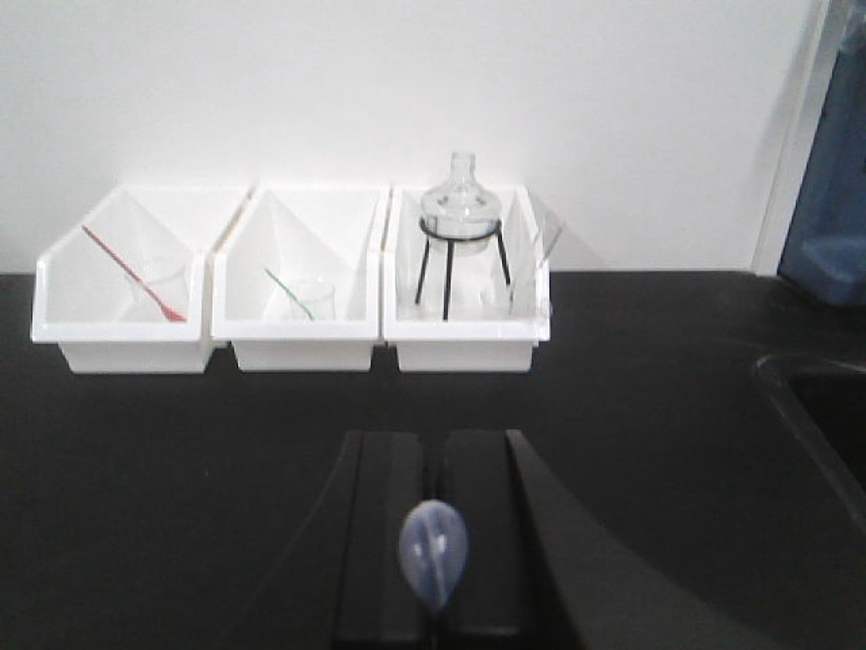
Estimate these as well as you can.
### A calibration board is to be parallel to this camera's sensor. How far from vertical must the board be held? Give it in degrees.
32

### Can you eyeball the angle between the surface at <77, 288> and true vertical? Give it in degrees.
15

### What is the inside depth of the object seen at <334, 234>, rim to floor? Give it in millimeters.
105

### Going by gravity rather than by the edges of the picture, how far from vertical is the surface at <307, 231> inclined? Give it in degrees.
12

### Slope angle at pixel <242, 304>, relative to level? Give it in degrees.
84

